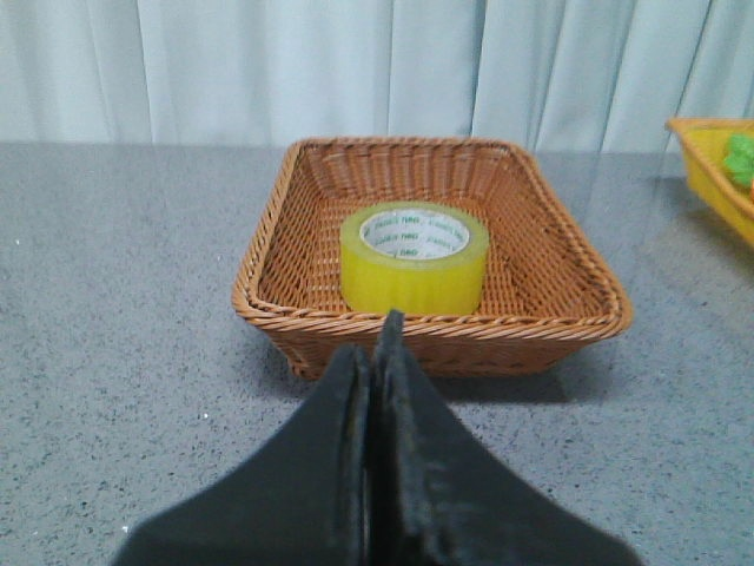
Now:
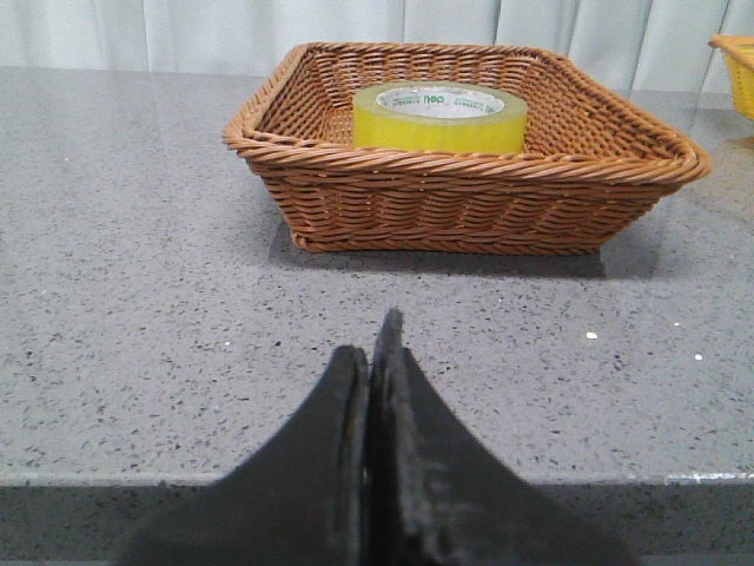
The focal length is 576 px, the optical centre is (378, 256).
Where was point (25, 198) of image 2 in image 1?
[59, 323]
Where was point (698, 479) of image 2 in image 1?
out of view
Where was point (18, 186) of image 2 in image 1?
[51, 308]
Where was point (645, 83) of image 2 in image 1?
[612, 146]
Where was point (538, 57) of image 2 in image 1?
[508, 151]
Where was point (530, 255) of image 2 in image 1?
[490, 377]
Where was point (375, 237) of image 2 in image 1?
hidden
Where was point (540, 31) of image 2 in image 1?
[513, 104]
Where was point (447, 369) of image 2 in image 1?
hidden
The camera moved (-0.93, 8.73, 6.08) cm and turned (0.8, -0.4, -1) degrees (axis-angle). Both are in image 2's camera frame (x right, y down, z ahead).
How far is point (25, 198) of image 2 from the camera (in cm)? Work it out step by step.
In image 1: (59, 323)
Lens distortion: small
With the camera's turn undone = (59, 323) rotated by (-0.8, 0.4, 1) degrees = (63, 325)
Parallax in y = 325 − 198 = 127 px
Pixels from centre = 325 − 256 = 69 px
Depth = (focal length × move down − pixels from centre × move ahead) / parallax = (576 × 8.73 − 69 × 6.08) / 127 = (5028.48 − 419.52) / 127 = 4608.96 / 127 = 36.3 cm
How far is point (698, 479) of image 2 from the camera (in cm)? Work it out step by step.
In image 1: out of view, so can't triangulate
Depth by eye ≈ 18.9 cm
